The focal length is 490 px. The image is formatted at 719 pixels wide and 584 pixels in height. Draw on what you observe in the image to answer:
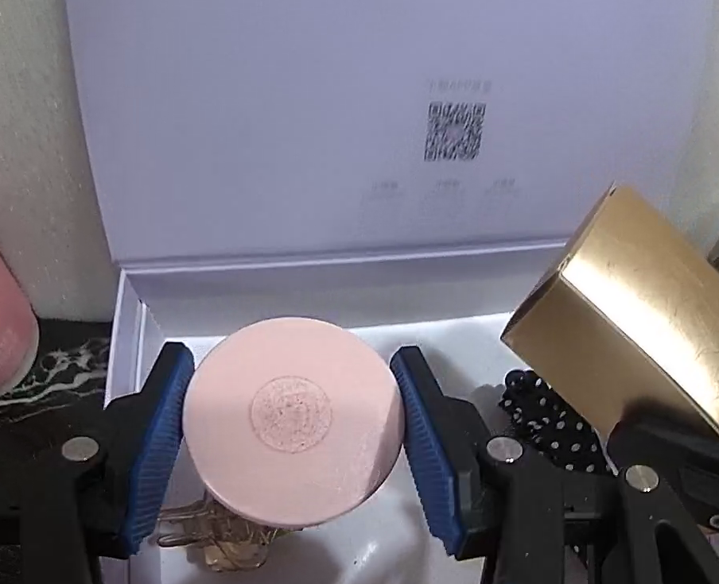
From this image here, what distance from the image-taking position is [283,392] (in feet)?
0.345

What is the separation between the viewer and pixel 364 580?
16.4 cm

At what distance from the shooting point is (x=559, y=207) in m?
0.170

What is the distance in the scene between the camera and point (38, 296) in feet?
0.595

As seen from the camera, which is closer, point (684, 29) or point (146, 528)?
point (146, 528)

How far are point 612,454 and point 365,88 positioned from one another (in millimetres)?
122

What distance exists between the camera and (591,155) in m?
0.158

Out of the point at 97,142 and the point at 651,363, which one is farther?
the point at 97,142

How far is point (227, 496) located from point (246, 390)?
0.079 ft

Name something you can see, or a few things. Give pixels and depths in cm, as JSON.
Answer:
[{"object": "round pink compact", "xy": [293, 423], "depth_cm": 10.3}, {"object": "open lilac gift box", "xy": [130, 327], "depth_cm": 15.6}]

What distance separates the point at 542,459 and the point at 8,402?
21.3cm

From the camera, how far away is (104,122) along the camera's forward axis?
0.121 meters

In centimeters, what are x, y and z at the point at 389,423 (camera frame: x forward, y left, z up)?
(10.8, -0.7, -3.0)

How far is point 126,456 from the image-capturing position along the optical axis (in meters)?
0.076

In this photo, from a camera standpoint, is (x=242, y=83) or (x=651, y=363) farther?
(x=242, y=83)

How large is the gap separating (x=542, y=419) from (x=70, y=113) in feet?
0.656

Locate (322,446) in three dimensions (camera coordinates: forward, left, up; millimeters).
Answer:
(101, 7, -33)

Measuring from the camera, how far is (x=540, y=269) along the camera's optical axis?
19.4cm
